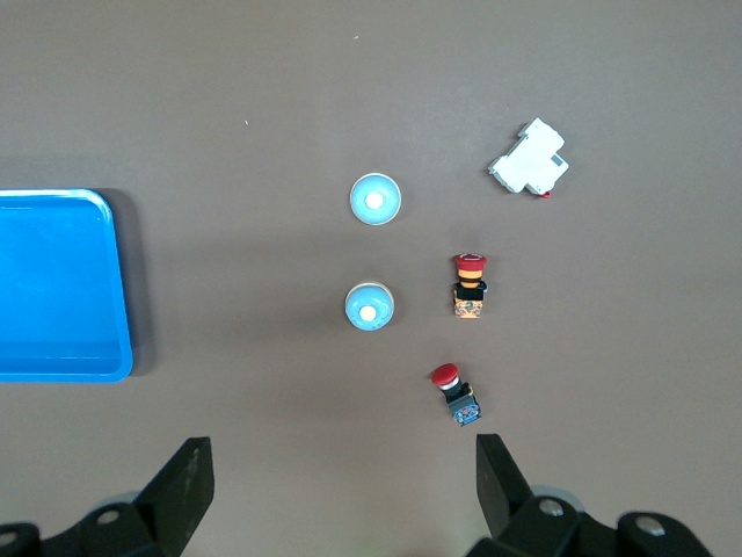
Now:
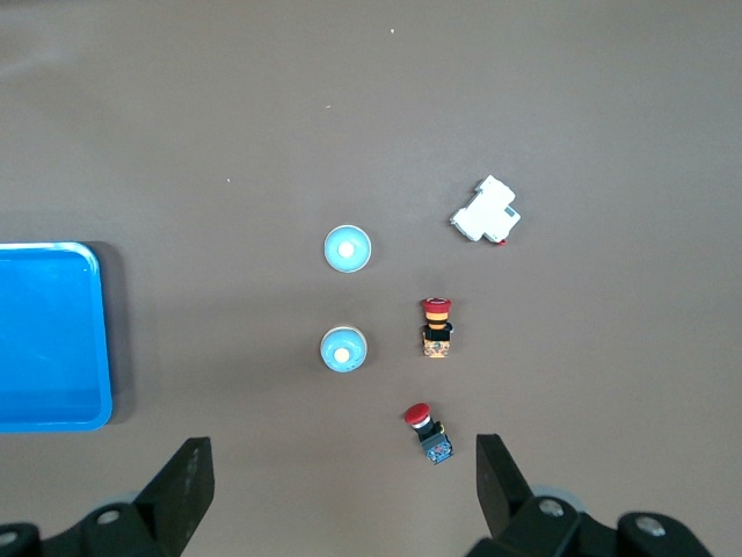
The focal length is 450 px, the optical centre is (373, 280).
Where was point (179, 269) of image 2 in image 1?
[195, 219]
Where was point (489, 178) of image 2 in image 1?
[536, 121]
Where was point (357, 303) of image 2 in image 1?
[385, 258]
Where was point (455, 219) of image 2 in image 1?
[494, 168]
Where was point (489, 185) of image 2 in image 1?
[536, 129]
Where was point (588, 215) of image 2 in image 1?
[644, 165]
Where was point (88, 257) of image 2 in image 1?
[101, 205]
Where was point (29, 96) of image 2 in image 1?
[26, 24]
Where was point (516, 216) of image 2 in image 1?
[564, 165]
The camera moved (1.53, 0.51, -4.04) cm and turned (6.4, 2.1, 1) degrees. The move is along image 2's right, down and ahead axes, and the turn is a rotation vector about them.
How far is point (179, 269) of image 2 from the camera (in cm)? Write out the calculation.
In image 1: (195, 219)
Lens distortion: small
With the camera's turn undone = (195, 219) rotated by (-6.4, -2.1, -1) degrees = (177, 272)
Shift in y = 272 - 269 = 3 px, too small to triangulate
Depth ≈ 62.3 cm
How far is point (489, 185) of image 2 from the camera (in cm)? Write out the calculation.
In image 1: (536, 129)
Lens distortion: small
With the camera's turn undone = (536, 129) rotated by (-6.4, -2.1, -1) degrees = (511, 182)
Shift in x = 511 - 489 = 22 px
Pixels from centre = 511 - 373 = 138 px
Depth = (focal length · move right - pixels from centre · move ahead) / shift = (450 · 1.53 - 138 · (-4.04)) / 22 = (688.5 - (-557.52)) / 22 = 1246.02 / 22 = 56.6 cm
